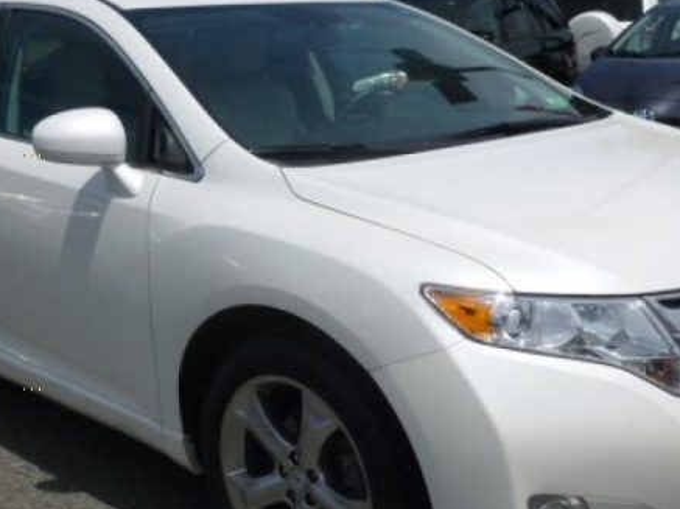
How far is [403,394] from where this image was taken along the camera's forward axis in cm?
288

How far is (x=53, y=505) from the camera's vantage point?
4124mm

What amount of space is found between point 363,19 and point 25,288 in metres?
1.51

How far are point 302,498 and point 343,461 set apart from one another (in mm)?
174

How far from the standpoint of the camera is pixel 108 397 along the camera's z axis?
3878mm

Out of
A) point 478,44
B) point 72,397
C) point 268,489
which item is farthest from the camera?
point 478,44

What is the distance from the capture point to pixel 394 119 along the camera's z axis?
3.93 metres

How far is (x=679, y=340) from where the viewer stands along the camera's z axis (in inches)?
114

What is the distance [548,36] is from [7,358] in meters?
9.57

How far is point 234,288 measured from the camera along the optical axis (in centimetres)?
328

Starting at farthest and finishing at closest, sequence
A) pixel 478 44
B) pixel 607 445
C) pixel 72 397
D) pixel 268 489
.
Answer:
pixel 478 44
pixel 72 397
pixel 268 489
pixel 607 445

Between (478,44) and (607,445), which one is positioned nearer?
(607,445)

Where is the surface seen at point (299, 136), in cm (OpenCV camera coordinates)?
(-12, -35, 373)

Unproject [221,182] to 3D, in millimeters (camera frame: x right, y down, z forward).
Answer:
(-328, -198, 3491)

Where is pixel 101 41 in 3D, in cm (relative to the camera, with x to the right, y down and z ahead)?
(-76, -68, 406)

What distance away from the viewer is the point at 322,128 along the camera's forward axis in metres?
3.81

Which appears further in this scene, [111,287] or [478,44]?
[478,44]

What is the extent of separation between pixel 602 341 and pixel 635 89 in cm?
668

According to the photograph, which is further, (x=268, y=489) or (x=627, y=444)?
(x=268, y=489)

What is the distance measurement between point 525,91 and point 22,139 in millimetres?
1750

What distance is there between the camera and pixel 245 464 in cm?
346

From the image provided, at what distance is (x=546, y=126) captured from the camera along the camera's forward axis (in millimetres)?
4143

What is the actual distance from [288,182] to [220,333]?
0.45 m
